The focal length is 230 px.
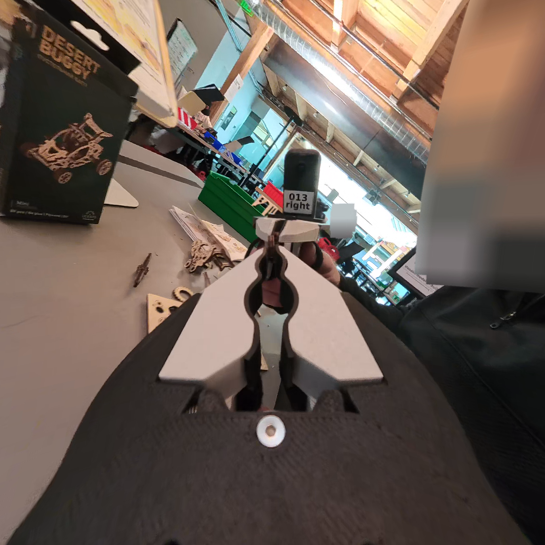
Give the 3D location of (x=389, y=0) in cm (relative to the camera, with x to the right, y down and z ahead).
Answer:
(145.8, -340.7, 286.0)

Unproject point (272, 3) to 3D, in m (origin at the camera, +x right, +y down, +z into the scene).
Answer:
(-0.002, -4.059, 3.448)

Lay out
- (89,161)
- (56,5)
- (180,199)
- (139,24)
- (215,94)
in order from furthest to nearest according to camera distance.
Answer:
1. (215,94)
2. (180,199)
3. (139,24)
4. (89,161)
5. (56,5)

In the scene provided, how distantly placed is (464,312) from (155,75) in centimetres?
56.8

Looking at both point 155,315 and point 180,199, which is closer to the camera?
point 155,315

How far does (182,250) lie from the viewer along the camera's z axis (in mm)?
428

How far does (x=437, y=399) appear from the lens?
0.192ft

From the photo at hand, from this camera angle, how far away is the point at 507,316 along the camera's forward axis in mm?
228

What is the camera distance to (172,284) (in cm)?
33.1

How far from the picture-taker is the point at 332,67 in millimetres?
3430

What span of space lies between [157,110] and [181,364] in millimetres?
446

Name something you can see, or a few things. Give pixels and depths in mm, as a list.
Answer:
- half-built wooden assembly (203, 256): 397 mm
- table (59, 280): 219 mm
- loose gear (181, 293): 329 mm

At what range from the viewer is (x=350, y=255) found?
116.91 inches

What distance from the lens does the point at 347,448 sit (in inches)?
1.83

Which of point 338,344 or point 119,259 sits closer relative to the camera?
point 338,344

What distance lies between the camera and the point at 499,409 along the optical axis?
184 millimetres

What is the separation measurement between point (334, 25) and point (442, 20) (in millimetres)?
1649

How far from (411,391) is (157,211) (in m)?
0.535
